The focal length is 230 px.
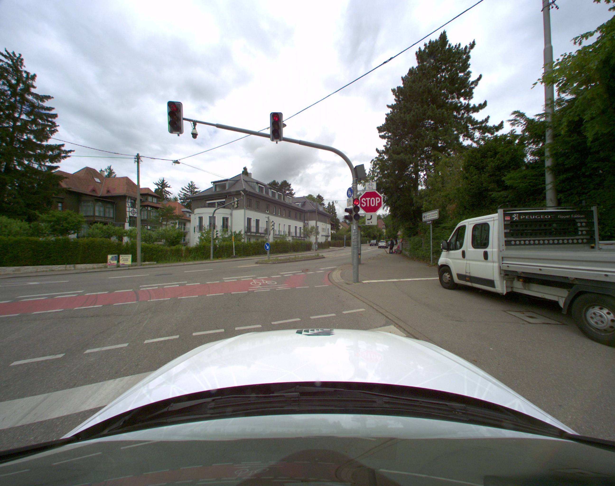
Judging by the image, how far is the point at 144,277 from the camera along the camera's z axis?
37.5 feet

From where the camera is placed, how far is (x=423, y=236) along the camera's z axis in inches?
634

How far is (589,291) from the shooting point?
3413mm

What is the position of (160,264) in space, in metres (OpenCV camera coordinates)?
(-14.51, 2.14, 22.00)

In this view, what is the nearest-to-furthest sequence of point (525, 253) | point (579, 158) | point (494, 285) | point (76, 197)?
point (525, 253) → point (494, 285) → point (579, 158) → point (76, 197)

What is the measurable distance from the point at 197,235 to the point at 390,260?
30.1 meters

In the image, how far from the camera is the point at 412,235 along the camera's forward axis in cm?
1872

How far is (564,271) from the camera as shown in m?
3.73

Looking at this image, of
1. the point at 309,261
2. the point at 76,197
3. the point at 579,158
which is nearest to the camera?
the point at 579,158

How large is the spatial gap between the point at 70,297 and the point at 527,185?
15.3 metres

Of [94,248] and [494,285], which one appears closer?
[494,285]

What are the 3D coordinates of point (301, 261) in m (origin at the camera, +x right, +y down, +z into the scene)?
(-0.88, 1.59, 18.91)

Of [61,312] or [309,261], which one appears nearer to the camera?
[61,312]

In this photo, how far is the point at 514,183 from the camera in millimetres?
7487

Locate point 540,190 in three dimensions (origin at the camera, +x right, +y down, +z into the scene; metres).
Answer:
(7.41, -1.64, 7.45)

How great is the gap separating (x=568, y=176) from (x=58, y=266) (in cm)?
3051

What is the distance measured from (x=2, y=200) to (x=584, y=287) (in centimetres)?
4365

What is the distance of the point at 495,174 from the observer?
8.66 m

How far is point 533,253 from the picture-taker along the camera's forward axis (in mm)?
4269

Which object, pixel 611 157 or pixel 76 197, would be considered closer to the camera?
pixel 611 157

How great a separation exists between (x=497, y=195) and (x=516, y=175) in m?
0.80

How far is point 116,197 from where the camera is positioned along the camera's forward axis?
138 feet

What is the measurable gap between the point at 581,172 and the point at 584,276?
16.6 feet
